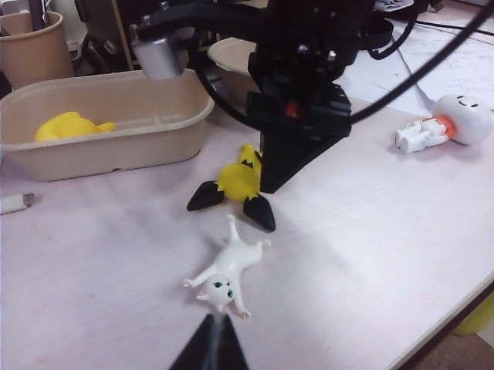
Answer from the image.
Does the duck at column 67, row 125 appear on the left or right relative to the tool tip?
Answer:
Left.
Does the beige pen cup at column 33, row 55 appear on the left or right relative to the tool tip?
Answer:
Left.
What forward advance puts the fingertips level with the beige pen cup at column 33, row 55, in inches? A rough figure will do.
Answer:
11 in.
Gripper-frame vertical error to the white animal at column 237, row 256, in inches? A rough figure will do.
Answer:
3 in down.
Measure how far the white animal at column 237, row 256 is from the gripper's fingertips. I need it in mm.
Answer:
139 mm.
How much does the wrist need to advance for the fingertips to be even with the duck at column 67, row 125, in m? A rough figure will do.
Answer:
0.21 m.
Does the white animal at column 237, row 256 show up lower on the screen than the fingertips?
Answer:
No.
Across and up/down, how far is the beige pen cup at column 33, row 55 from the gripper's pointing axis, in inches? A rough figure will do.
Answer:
8 in to the left and 1 in up.
